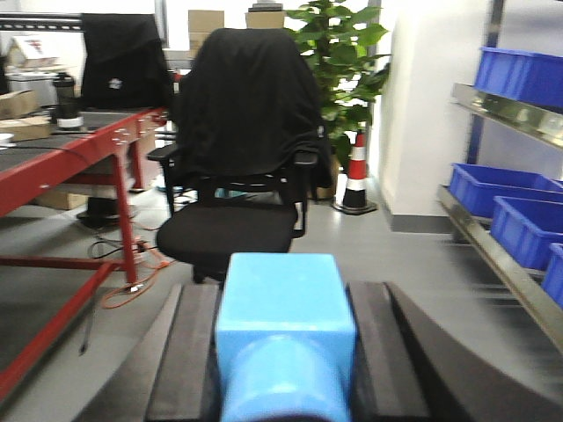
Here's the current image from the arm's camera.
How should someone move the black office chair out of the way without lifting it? Push it gently by the backrest
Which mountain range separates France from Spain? The Pyrenees
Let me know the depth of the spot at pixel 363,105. Somewhere near 287 centimeters.
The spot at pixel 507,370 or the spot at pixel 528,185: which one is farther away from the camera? That would be the spot at pixel 528,185.
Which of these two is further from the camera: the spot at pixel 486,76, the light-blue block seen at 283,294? The spot at pixel 486,76 lies farther out.
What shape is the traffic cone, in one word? Conical
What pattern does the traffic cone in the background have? It has red and white bands.
